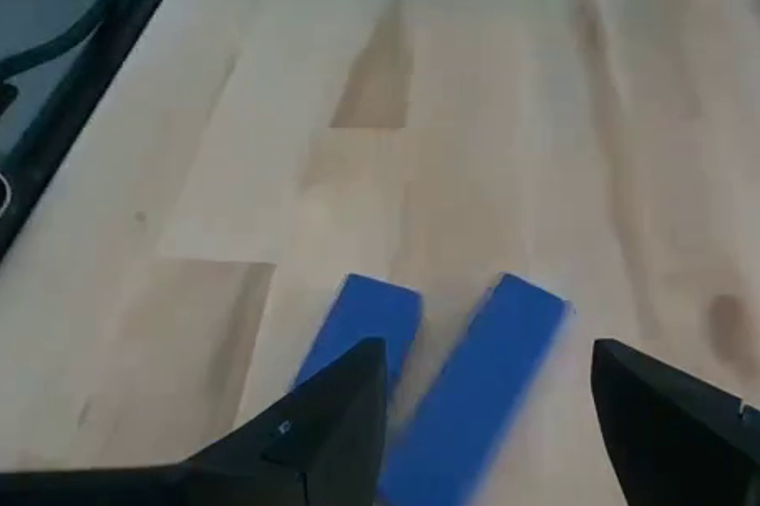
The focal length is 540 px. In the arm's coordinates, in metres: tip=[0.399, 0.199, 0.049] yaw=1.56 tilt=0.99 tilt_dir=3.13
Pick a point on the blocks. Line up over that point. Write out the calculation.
Blocks: pixel (450, 382)
Going straight down, the gripper lands at: (492, 429)
Error right in the picture ~ -0.011 m
Error up in the picture ~ 0.013 m
Picture right, in the arm's axes = (cos(yaw), sin(yaw)) = (cos(1.56), sin(1.56)) = (0.011, 1.000)
Picture up, in the arm's axes = (-sin(yaw), cos(yaw)) = (-1.000, 0.011)
Move = error right * picture right + error up * picture up = -0.011 * (0.011, 1.000) + 0.013 * (-1.000, 0.011) = (-0.013, -0.011) m
Target = tip + move = (0.399, 0.199) + (-0.013, -0.011) = (0.386, 0.188) m
Distance to move = sqrt((-0.013)**2 + (-0.011)**2) = 0.017 m
Already lined up (within 0.02 m)? 0.017 < 0.02, so yes
